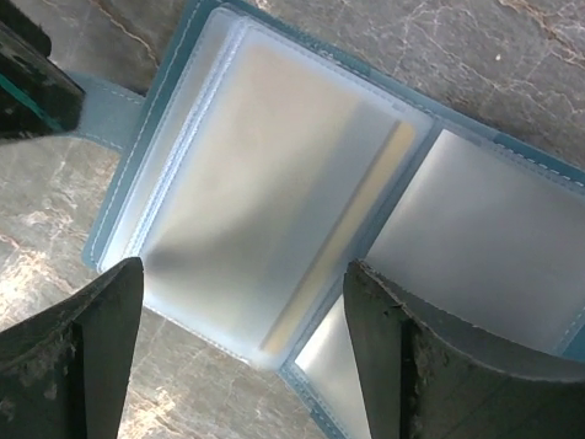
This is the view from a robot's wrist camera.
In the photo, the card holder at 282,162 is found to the right of the gripper.
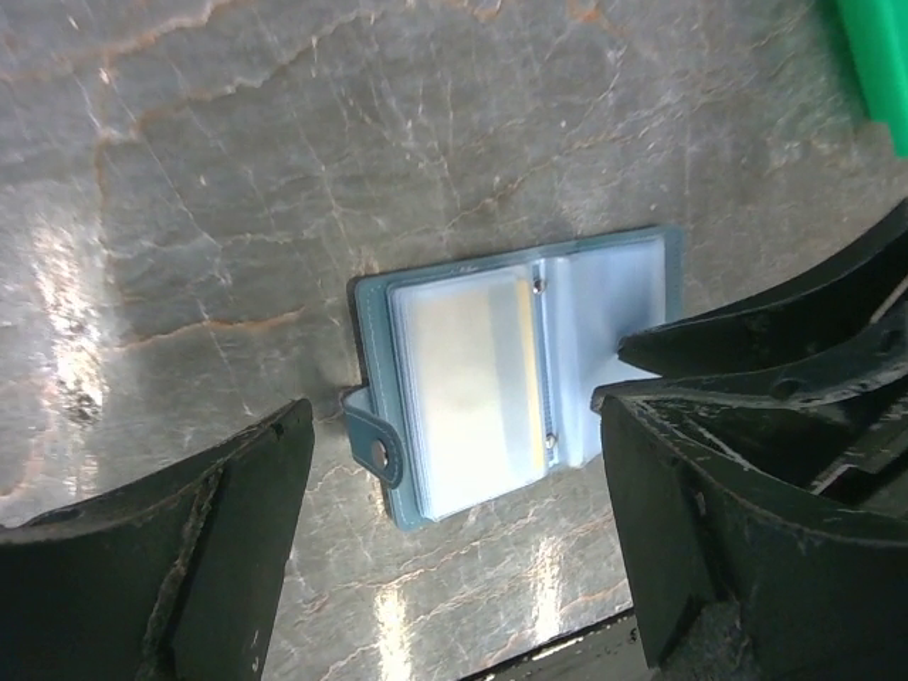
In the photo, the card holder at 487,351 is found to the right of the gripper.
